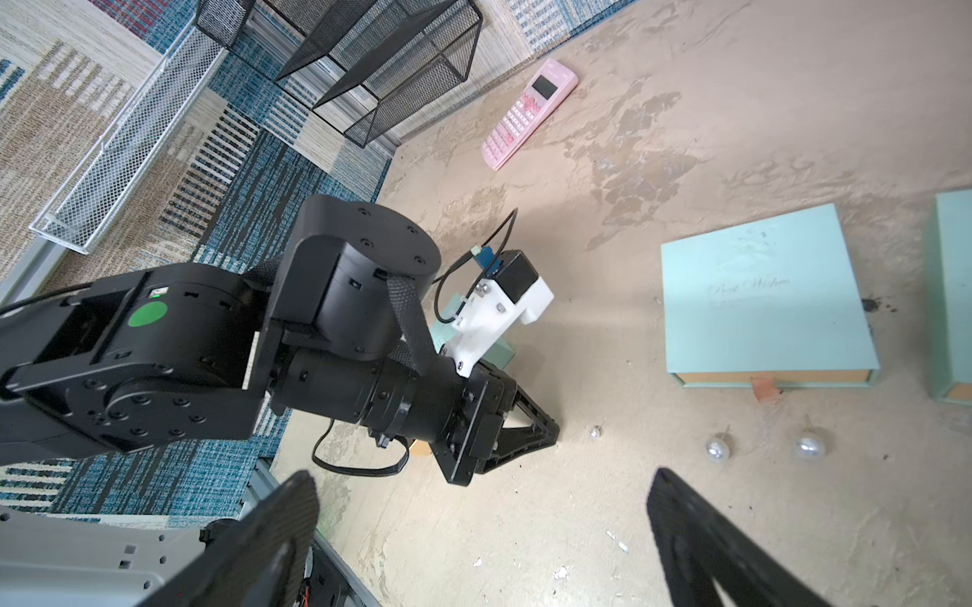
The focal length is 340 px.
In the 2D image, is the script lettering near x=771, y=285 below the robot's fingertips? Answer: no
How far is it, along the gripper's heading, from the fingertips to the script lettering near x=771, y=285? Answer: 13 cm
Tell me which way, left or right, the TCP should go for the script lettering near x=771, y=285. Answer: right
